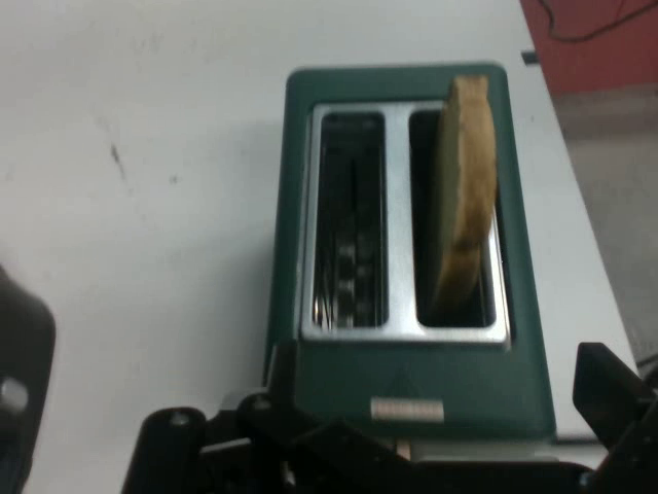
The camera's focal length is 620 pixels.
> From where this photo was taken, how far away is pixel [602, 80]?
Roughly 1.371 m.
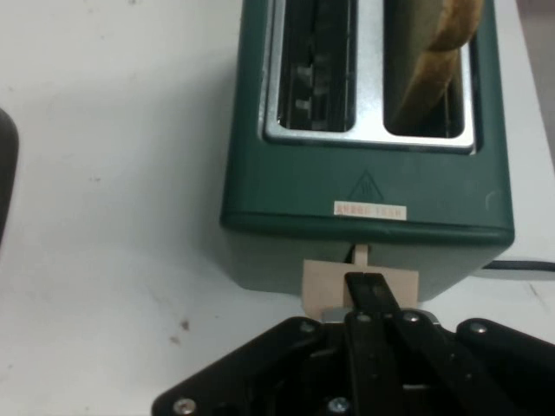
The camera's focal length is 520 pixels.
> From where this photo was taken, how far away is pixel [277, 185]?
Roughly 0.221 m.
